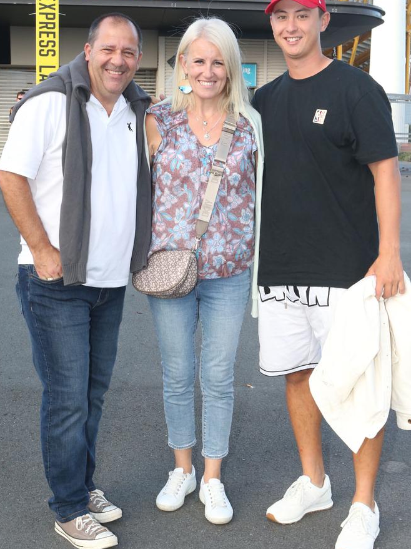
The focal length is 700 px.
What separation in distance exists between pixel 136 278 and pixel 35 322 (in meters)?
0.49

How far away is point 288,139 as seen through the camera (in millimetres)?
2915

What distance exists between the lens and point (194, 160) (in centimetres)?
290

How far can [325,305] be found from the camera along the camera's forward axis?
9.79ft

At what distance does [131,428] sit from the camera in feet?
13.3

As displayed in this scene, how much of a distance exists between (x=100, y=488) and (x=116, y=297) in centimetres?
101

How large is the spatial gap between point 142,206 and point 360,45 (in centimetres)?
4489

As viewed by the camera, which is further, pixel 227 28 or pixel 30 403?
pixel 30 403

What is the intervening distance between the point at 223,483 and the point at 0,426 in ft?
4.58

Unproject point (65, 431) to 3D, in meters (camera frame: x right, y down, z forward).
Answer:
(-0.56, 0.63, 2.81)

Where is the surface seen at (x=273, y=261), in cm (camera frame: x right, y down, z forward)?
(30, -6, 307)

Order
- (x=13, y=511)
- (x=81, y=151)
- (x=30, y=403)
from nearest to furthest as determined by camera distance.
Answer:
(x=81, y=151) → (x=13, y=511) → (x=30, y=403)

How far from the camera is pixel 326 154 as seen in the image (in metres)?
2.84

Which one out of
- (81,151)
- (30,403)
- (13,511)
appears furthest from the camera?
(30,403)

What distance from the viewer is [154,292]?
9.71 feet

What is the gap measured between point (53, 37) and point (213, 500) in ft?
40.5

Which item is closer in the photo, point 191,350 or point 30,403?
point 191,350

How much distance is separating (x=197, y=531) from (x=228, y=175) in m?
1.51

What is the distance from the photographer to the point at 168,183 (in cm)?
292

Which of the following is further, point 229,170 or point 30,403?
point 30,403

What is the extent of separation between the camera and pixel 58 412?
9.19ft

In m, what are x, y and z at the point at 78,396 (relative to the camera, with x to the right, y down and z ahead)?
(-0.51, 0.49, 2.80)

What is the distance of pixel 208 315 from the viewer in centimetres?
309
